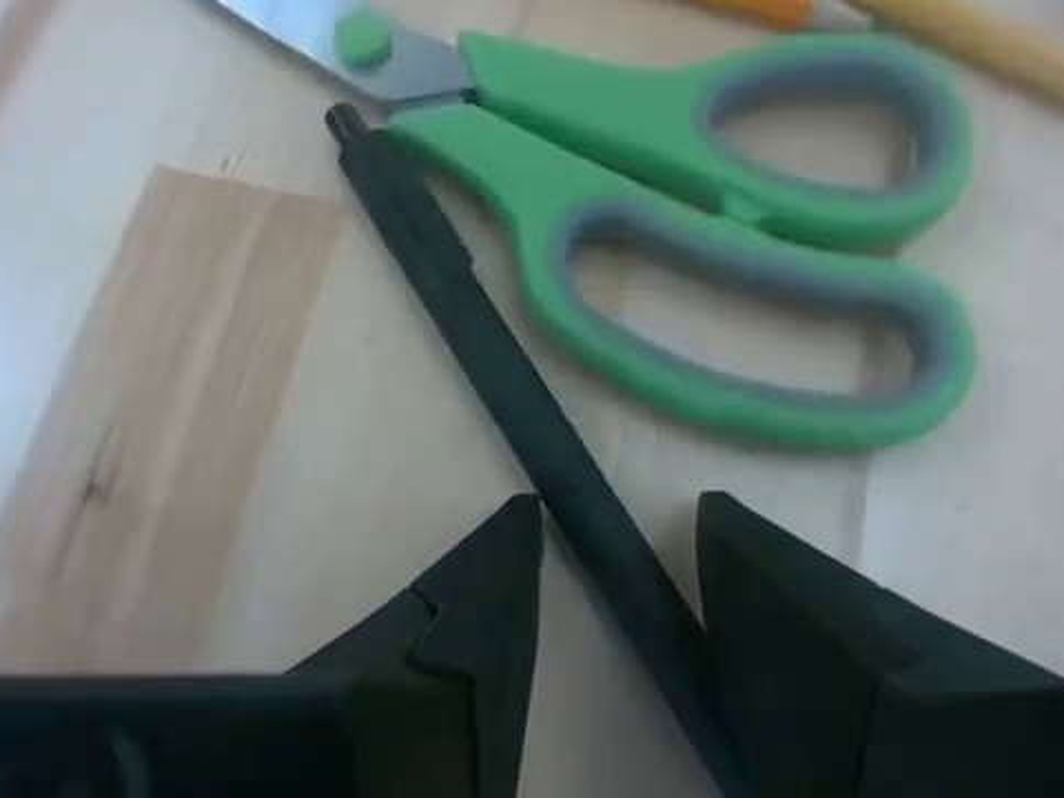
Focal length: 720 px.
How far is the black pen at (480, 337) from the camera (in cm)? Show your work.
Physical size ≈ 11.3 cm
Endpoints: (338, 107), (723, 731)
Apparent size = √((723 - 338)² + (731 - 107)²) = 733 px
Distance = focal length × physical size / apparent size = 720 × 11.3 / 733 = 11.1 cm
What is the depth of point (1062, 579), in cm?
10.1
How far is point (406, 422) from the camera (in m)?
0.109
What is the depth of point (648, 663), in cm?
9.9
